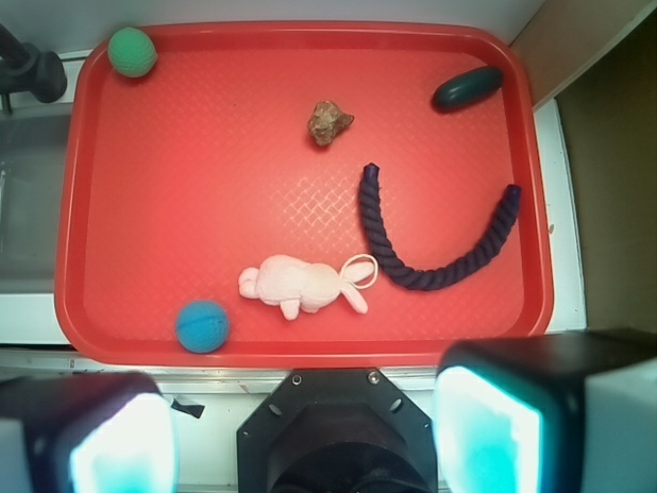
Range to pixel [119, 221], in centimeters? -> 28.3 cm.
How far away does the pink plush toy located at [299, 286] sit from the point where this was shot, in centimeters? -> 26.2 cm.
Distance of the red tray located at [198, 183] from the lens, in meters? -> 0.293 m.
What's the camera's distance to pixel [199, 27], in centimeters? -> 29.9 cm.
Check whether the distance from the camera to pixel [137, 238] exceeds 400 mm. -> No.
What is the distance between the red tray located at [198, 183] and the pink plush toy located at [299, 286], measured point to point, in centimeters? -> 12.6 cm.
